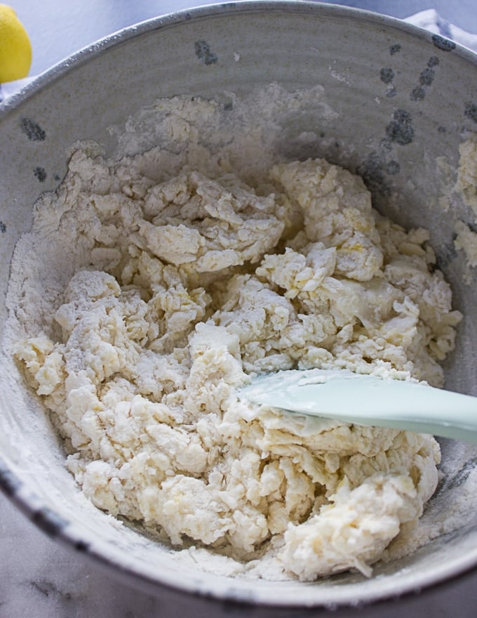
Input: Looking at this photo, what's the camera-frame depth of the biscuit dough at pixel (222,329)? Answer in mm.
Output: 396 mm
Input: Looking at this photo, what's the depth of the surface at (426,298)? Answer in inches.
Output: 16.5 in
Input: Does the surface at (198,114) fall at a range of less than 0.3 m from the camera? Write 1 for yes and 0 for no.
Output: 0
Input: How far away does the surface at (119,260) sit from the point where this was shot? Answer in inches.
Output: 16.6 in
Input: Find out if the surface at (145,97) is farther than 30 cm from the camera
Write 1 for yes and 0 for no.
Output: 1
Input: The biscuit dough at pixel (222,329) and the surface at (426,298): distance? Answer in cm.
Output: 9.7 cm
